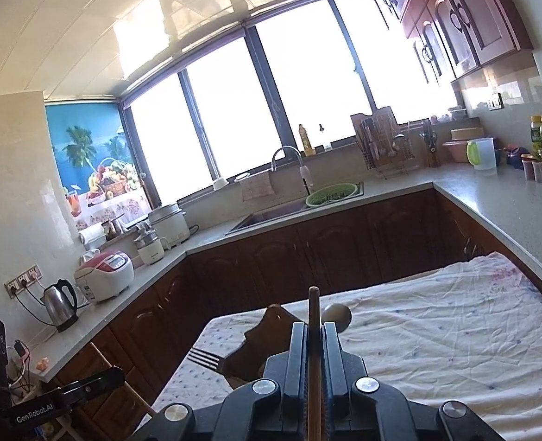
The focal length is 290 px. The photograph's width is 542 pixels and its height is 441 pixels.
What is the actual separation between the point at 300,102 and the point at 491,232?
1.701 metres

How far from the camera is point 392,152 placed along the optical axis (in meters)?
1.520

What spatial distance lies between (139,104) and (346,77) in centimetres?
184.5

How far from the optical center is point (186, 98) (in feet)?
7.223

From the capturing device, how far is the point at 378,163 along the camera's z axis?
157.4cm

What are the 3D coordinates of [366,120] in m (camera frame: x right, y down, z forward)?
(0.532, -0.594, 1.530)

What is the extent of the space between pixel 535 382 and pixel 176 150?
2.597 m

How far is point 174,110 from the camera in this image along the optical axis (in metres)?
2.268

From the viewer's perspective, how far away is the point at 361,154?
174.6 centimetres

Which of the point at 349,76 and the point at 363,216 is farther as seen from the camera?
the point at 349,76

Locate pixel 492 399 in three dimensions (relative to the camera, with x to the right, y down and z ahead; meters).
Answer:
(0.270, 0.217, 0.221)

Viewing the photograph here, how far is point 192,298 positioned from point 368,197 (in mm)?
1138

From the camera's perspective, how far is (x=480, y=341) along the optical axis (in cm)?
32.3

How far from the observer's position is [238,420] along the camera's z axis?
0.058 m

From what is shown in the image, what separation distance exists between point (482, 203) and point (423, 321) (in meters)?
0.517

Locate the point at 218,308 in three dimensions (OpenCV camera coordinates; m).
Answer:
(-0.347, 0.553, 1.751)

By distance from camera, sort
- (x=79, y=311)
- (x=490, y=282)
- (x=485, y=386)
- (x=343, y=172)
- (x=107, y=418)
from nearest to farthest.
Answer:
1. (x=485, y=386)
2. (x=490, y=282)
3. (x=107, y=418)
4. (x=79, y=311)
5. (x=343, y=172)

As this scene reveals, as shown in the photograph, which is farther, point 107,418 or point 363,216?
point 363,216

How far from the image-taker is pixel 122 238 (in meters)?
1.847

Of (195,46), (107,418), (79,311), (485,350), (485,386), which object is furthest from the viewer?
(195,46)

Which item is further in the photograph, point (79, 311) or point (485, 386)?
point (79, 311)

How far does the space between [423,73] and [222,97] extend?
1.500m

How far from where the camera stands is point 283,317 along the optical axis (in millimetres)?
325
